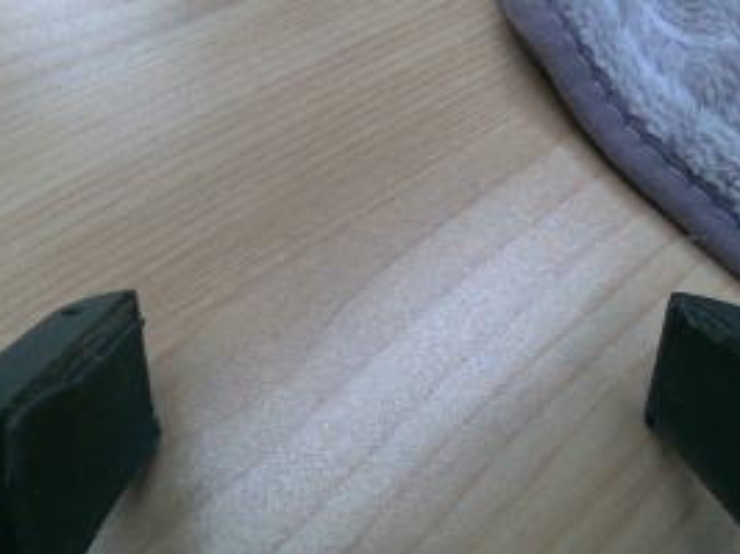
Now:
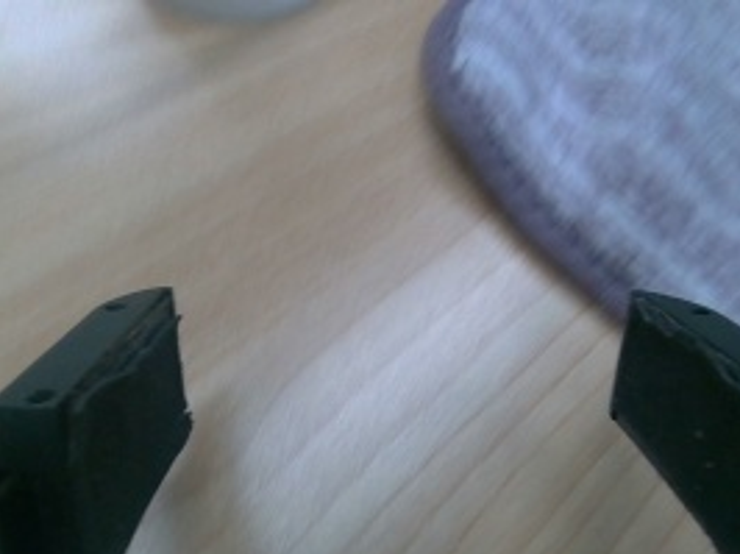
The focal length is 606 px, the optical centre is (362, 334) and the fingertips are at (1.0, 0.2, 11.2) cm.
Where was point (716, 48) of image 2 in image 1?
out of view
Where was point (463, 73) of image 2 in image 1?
out of view
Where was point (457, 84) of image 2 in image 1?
out of view
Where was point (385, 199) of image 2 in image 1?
[457, 112]
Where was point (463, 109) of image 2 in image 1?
[549, 13]
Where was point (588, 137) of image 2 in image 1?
[686, 48]
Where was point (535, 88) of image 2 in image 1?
out of view
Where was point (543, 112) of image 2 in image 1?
[637, 20]
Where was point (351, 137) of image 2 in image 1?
[422, 49]
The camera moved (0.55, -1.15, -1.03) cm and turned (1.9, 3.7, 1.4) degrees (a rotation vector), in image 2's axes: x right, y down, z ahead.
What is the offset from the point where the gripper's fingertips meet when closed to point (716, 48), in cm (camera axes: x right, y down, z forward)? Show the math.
Same point in image 1: out of view, so can't triangulate
Depth ≈ 16.7 cm
Right of the camera ≈ 9.9 cm
Down from the camera ≈ -8.0 cm
From the fingertips = (right, down, depth) − fingertips = (9.9, -8.0, 16.7) − (1.0, 0.2, 11.2) = (8.9, -8.2, 5.5) cm
Between the fingers? no
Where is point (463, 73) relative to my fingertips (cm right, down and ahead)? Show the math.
Same point in image 1: out of view, so can't triangulate
Depth ≈ 14.8 cm
Right of the camera = (x − centre x) × depth / focal length = (463 − 362) × 14.8 / 606 = 2.5 cm
Down from the camera = (y − centre y) × depth / focal length = (73 − 334) × 14.8 / 606 = -6.4 cm
From the fingertips = (right, down, depth) − fingertips = (2.5, -6.4, 14.8) − (1.0, 0.2, 11.2) = (1.5, -6.6, 3.6) cm
Between the fingers? no
